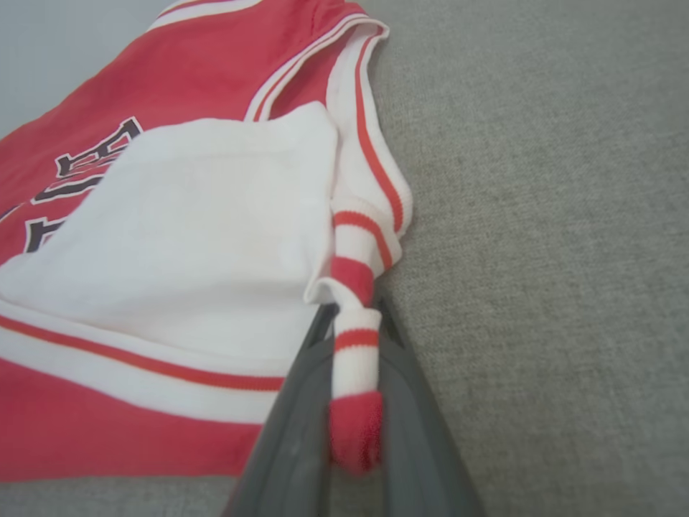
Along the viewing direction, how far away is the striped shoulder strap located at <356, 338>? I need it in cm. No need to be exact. The striped shoulder strap located at <356, 338> sits about 7 cm away.
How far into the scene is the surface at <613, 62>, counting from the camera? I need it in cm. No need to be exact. 12 cm.
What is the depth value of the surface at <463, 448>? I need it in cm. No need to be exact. The surface at <463, 448> sits about 7 cm away.
